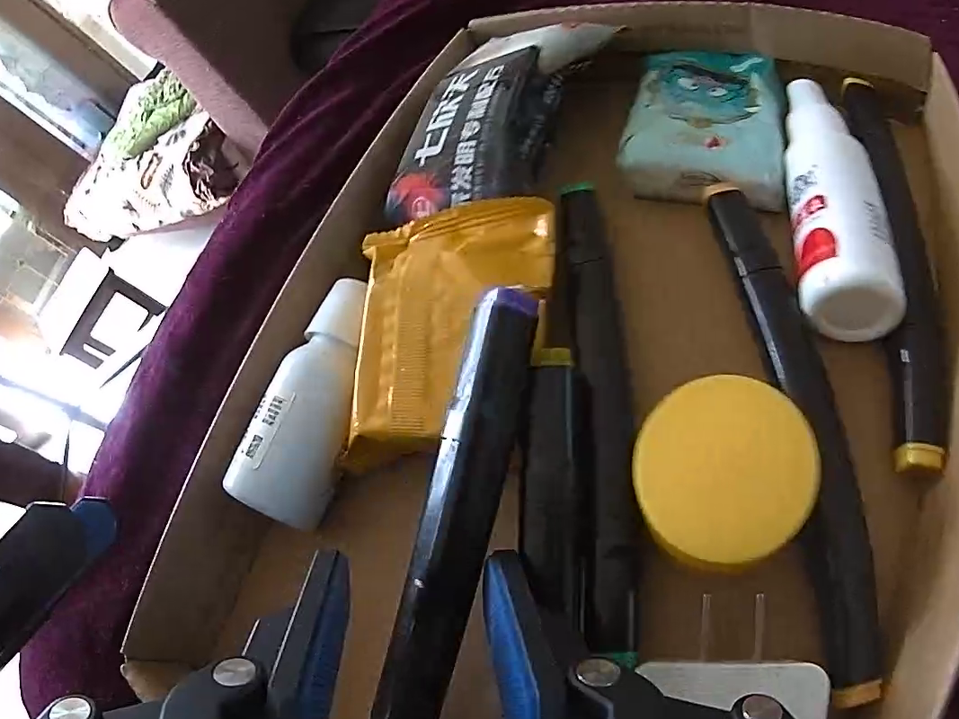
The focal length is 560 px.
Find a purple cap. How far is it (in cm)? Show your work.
Location: (459, 506)
Edges: (413, 547), (482, 566)
Apparent size = √((482 - 413)² + (566 - 547)²) = 72 px
Actual size ≈ 1.4 cm
Distance from the camera = focal length × actual size / apparent size = 560 × 1.4 / 72 = 10.9 cm
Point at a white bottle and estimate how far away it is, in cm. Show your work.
Location: (297, 416)
Edges: (264, 515), (365, 306)
Apparent size = √((365 - 264)² + (515 - 306)²) = 232 px
Actual size ≈ 6.5 cm
Distance from the camera = focal length × actual size / apparent size = 560 × 6.5 / 232 = 15.7 cm
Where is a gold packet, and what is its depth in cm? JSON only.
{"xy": [441, 326], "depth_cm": 13.7}
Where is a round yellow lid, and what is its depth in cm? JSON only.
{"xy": [726, 470], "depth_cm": 9.4}
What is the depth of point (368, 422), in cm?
13.8
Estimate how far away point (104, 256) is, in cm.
231.5
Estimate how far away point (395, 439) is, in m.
0.136
